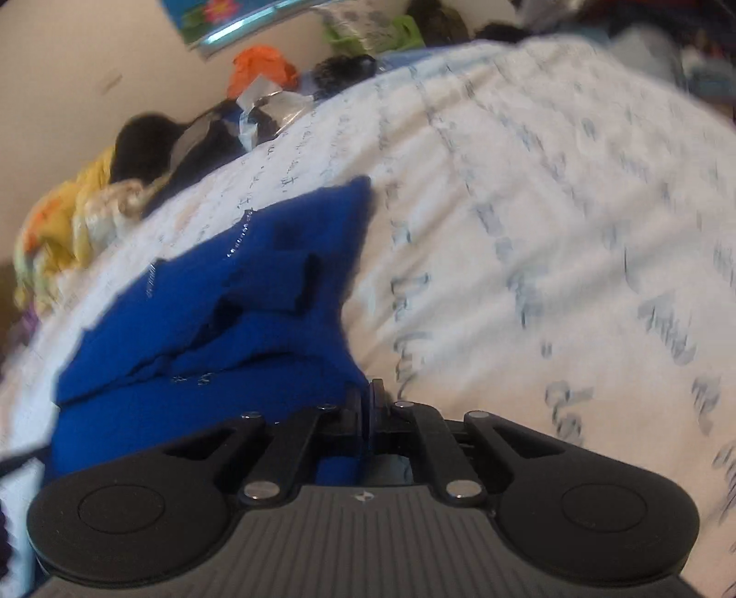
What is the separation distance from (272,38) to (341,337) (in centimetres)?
240.7

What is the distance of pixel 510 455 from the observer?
66mm

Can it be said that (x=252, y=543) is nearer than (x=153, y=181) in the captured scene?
Yes

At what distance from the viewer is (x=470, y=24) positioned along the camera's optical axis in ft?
5.747

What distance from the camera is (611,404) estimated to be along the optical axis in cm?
11.3

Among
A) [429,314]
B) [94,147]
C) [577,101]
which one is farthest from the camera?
[94,147]

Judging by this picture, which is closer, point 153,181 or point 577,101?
point 577,101

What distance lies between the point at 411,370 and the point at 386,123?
13.50 inches

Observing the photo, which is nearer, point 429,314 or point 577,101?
point 429,314

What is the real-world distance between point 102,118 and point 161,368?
2.242 m

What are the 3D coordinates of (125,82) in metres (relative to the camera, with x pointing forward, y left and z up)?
(1.366, 1.476, 1.405)

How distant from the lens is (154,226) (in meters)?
0.585

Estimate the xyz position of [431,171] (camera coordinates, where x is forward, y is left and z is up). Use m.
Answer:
(0.273, -0.055, 0.119)

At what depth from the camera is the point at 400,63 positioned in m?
0.634

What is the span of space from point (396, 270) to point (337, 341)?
6.1 centimetres

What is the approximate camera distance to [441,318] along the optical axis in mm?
178

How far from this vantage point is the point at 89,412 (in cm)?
26.5

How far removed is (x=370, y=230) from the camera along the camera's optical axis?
253 millimetres

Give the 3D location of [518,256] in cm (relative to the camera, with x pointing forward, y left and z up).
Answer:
(18.1, -8.6, 3.2)

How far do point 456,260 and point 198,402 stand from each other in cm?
19.0

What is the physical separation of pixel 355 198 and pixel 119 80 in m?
2.272

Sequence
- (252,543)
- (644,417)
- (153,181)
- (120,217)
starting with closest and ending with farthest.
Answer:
1. (252,543)
2. (644,417)
3. (120,217)
4. (153,181)

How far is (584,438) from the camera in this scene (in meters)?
0.111
